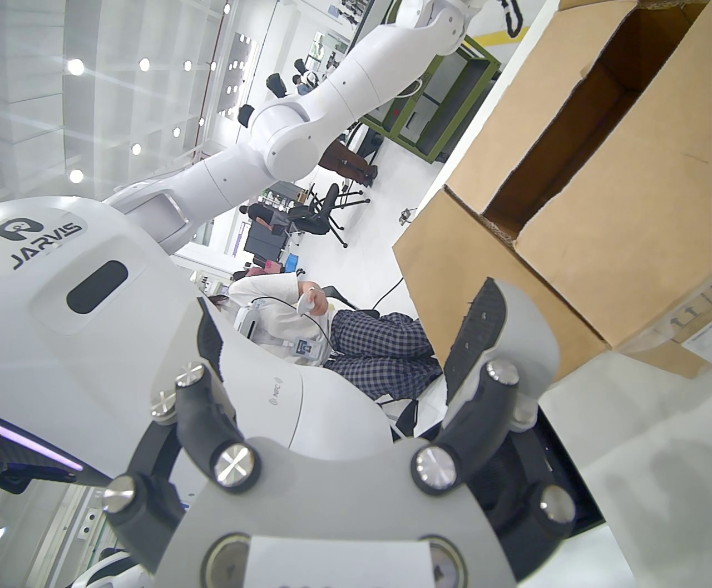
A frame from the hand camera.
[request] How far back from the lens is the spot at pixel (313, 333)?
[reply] 40.7 in
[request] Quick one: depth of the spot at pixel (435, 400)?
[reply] 31.6 in
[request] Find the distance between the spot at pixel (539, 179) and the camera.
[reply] 15.0 in
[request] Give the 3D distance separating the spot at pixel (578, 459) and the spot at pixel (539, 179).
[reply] 14.7 in
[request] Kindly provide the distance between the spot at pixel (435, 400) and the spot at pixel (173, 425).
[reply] 33.8 in
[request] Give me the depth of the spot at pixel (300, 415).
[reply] 13.5 in
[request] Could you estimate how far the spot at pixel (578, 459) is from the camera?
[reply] 10.5 in
